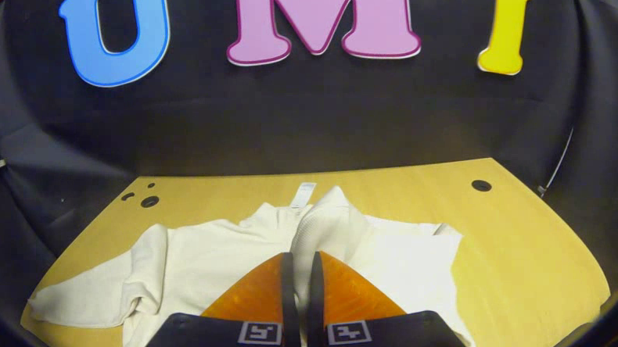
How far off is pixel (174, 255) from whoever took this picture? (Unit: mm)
418 millimeters from the camera.

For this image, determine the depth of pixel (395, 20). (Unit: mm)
I'd say 366 millimeters.

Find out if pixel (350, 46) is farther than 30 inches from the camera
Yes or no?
no

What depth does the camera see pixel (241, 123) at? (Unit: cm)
Approximately 54.7 centimeters.

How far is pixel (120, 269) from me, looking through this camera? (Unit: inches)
Approximately 14.2 inches.

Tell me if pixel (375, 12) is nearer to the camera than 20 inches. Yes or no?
yes

